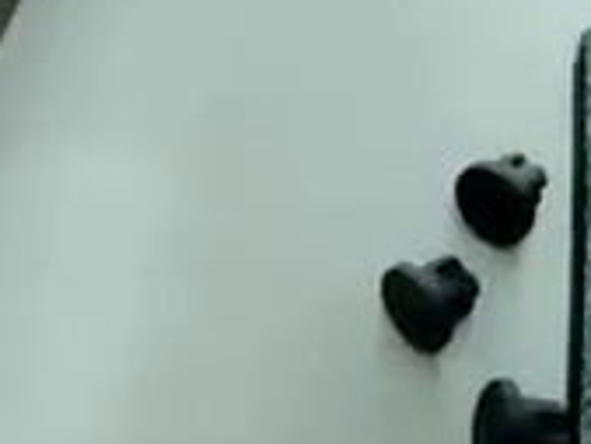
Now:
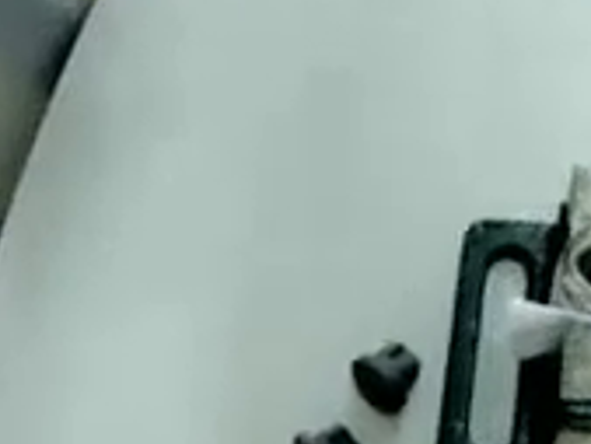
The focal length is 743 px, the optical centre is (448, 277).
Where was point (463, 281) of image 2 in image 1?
[583, 94]
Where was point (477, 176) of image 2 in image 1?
out of view
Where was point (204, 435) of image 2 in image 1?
[250, 293]
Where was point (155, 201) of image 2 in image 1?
[181, 27]
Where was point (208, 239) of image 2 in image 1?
[250, 62]
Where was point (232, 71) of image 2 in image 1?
out of view
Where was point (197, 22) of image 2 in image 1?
out of view
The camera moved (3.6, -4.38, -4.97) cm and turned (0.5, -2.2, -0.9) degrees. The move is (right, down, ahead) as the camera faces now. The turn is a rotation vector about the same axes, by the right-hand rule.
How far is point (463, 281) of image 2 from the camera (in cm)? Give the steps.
Same point in image 1: (583, 94)
Lens distortion: too large to triangulate
Depth by eye: about 22.3 cm
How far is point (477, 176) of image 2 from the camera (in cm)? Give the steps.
Same point in image 1: out of view, so can't triangulate
Depth by eye: about 24.2 cm
